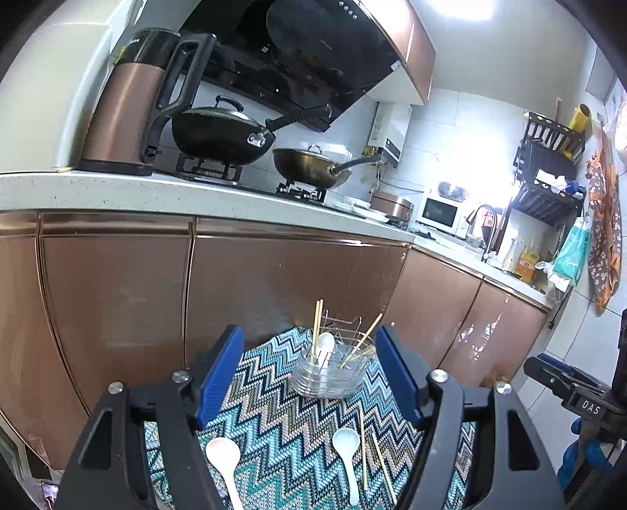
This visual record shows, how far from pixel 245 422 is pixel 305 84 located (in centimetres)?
113.1

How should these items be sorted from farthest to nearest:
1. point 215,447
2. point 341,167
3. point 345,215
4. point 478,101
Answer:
point 478,101 → point 341,167 → point 345,215 → point 215,447

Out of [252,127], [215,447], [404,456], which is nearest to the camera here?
[215,447]

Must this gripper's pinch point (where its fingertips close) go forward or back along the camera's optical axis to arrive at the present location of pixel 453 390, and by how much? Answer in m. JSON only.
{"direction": "back", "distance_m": 0.067}

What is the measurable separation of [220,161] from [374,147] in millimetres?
1243

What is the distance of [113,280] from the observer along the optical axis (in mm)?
267

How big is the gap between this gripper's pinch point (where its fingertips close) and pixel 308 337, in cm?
53.8

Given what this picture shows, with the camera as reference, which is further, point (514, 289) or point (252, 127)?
point (514, 289)

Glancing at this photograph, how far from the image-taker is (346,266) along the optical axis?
30.11 inches

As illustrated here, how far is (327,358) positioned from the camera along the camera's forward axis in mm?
423

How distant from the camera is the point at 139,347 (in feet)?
1.094

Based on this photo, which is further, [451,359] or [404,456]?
[451,359]

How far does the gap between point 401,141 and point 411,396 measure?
75.84 inches

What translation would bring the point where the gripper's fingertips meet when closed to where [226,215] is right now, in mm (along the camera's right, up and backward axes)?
(-138, 115, -247)

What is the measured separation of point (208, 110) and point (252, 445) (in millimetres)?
670

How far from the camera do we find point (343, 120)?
4.197 ft

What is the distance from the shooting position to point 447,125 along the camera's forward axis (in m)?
1.461

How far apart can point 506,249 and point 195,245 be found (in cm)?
182.1

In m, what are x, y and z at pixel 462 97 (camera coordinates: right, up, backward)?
(1.260, 1.375, -1.328)

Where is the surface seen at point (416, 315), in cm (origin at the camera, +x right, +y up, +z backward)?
(59.3, -28.5, -122.7)

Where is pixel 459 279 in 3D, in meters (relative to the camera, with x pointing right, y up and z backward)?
(0.769, -0.081, -1.072)

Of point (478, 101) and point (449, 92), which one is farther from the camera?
point (449, 92)

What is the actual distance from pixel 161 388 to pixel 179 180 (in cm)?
39.0

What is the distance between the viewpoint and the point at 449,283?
110.7 cm

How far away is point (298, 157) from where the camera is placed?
0.778 metres

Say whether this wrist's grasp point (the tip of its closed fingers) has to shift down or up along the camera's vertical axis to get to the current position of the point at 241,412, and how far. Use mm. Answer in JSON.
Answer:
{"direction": "down", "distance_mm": 221}

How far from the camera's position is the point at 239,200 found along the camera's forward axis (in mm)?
385
